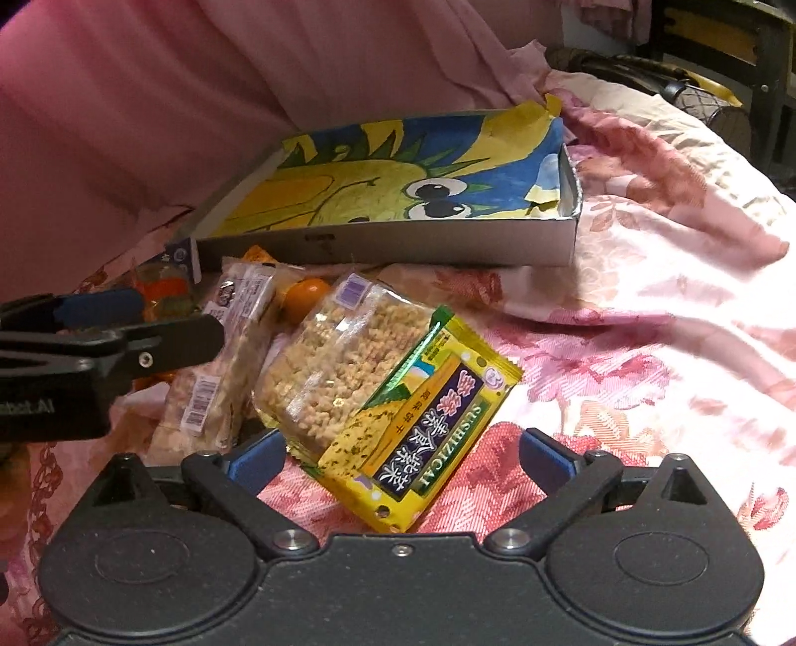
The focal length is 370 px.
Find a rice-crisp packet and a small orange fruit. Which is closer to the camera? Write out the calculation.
Rice-crisp packet: pixel (338, 358), depth ≈ 19.4 cm
Small orange fruit: pixel (306, 297), depth ≈ 22.8 cm
Depths: 19.4 < 22.8
Answer: rice-crisp packet
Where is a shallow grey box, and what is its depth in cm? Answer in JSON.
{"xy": [398, 244], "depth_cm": 23.4}
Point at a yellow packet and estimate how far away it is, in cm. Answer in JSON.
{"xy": [423, 438], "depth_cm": 16.7}
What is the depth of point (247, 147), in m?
0.440
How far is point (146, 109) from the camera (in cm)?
32.4
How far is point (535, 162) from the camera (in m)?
0.308
